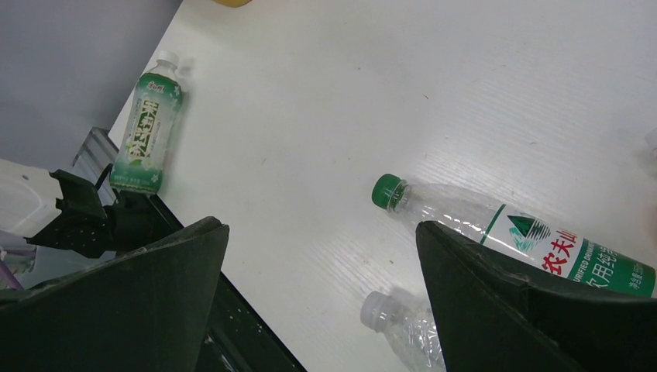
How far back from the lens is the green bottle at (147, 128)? ~19.0 inches
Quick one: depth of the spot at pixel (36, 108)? ~22.4 inches
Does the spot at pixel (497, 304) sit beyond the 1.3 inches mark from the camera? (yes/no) yes
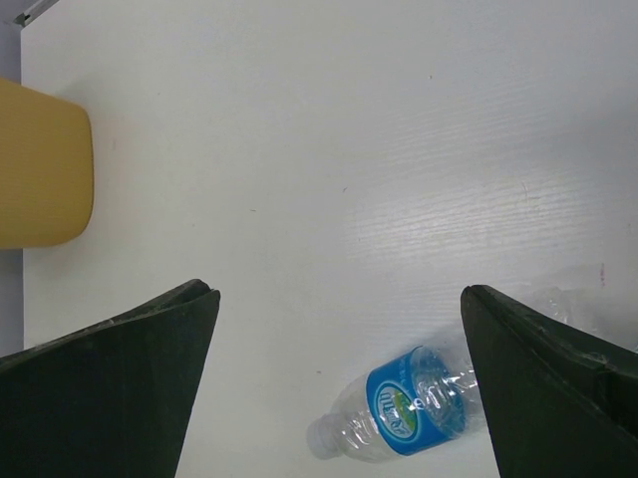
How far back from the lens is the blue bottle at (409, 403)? ~10.8 inches
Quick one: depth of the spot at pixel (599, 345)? ~3.4 inches
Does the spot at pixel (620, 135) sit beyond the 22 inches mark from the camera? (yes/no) no
